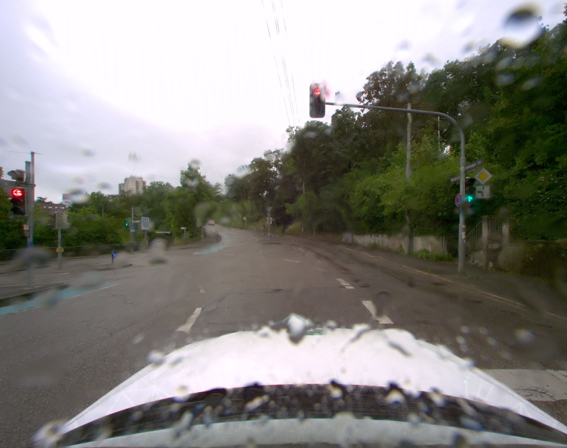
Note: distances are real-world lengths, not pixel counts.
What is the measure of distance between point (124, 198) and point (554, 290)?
93.6 meters

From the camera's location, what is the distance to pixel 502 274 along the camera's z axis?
297 inches

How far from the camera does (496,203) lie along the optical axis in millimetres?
9889

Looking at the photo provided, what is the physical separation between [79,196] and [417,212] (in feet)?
278

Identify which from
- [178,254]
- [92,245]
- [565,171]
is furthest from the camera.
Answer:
[92,245]

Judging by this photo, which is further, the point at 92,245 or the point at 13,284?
the point at 92,245

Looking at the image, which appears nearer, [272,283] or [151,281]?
[272,283]

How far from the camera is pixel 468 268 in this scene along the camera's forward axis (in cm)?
888

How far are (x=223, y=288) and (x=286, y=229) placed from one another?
39.2 metres

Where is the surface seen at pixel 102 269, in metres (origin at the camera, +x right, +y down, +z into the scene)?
(-9.15, 2.32, 13.18)

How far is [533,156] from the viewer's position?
7041 mm

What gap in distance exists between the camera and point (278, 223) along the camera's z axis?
57.0 metres

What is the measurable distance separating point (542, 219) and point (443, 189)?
4201mm

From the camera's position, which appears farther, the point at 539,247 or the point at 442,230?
the point at 442,230

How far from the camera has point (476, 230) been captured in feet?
35.8

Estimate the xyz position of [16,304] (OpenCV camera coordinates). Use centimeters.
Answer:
(-681, 206, 679)

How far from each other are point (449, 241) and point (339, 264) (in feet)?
18.6

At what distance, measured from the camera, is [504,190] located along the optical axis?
7.94 m

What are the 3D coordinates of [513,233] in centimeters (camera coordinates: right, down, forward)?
(788, 31, 774)

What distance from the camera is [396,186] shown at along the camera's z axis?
51.1 ft

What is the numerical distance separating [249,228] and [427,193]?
189ft

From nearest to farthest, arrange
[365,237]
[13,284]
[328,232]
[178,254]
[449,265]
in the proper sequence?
[449,265] → [13,284] → [178,254] → [365,237] → [328,232]

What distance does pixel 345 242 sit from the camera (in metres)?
27.1
